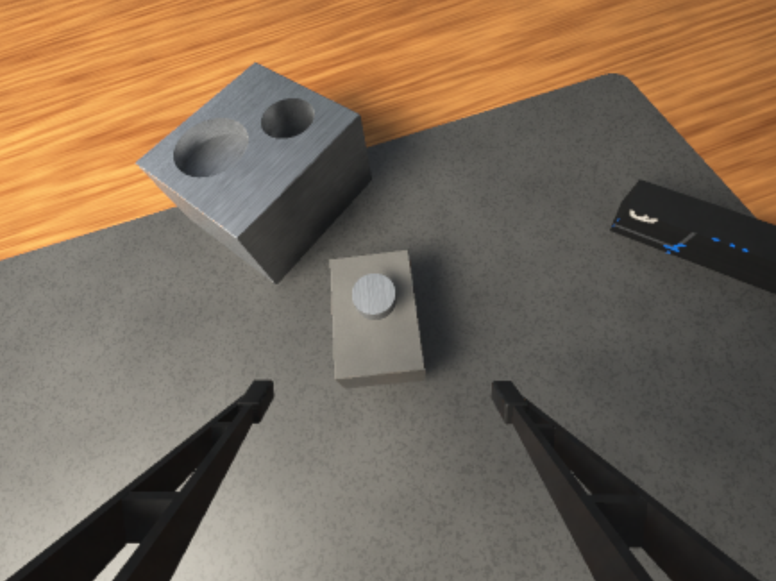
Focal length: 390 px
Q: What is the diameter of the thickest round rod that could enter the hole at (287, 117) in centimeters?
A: 3.0
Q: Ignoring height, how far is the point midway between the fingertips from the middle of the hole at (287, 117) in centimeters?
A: 15.4
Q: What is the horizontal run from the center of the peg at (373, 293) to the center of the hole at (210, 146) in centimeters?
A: 11.8
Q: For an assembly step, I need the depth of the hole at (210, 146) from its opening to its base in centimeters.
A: 1.2
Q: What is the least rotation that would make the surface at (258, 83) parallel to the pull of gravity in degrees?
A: 90
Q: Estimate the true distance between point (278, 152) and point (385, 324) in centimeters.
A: 10.4
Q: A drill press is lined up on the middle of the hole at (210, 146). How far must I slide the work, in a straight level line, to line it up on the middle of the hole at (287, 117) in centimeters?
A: 4.4
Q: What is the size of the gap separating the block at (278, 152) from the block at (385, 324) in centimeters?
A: 2.9
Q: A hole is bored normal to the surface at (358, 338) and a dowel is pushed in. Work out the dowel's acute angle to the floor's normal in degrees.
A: 0
